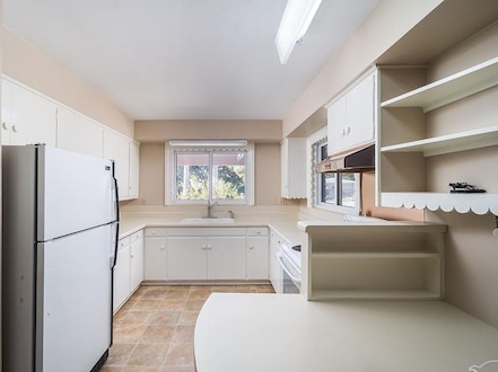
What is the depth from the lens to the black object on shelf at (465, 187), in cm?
119.4
